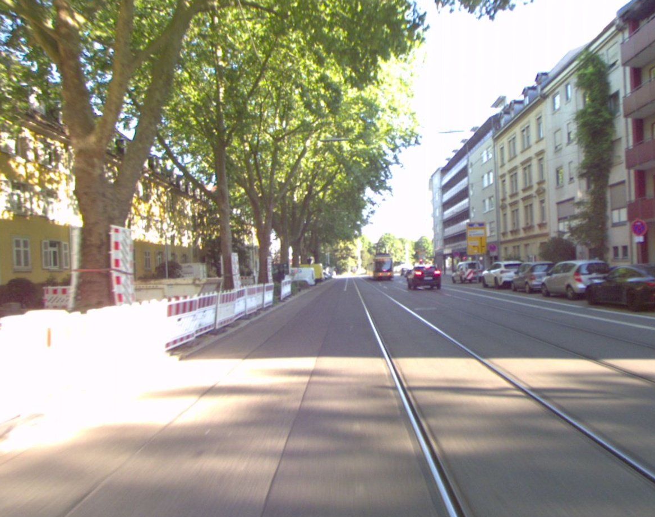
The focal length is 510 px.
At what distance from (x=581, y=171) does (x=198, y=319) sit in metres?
29.9

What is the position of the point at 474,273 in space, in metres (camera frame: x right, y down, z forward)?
(12.00, 1.21, 40.64)

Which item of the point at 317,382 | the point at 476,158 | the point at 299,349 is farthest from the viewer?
the point at 476,158

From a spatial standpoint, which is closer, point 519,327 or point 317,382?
point 317,382

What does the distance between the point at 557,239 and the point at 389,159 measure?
17105mm

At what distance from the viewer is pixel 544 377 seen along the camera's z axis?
731 cm

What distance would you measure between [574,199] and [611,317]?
21.7 m

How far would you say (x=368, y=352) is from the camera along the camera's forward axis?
9936mm

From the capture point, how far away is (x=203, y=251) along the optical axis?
6166cm

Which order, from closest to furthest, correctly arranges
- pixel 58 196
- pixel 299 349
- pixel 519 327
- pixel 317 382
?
1. pixel 317 382
2. pixel 299 349
3. pixel 519 327
4. pixel 58 196

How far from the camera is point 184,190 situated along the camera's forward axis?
193 ft

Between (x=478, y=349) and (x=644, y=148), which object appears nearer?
(x=478, y=349)

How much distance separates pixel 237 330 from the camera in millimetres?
15548

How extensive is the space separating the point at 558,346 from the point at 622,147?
23.6 m

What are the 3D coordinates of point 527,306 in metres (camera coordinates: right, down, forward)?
(8.02, 1.92, 19.89)

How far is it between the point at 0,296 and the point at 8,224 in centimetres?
377

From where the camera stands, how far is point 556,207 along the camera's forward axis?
3769cm

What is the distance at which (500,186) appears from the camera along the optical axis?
51.7 metres

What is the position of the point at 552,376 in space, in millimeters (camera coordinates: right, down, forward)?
(3477, 1805, 7616)

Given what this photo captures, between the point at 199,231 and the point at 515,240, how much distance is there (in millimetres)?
34533

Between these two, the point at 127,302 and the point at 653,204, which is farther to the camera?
the point at 653,204

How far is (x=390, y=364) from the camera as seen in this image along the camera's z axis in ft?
29.2

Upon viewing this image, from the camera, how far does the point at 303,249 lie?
219 ft
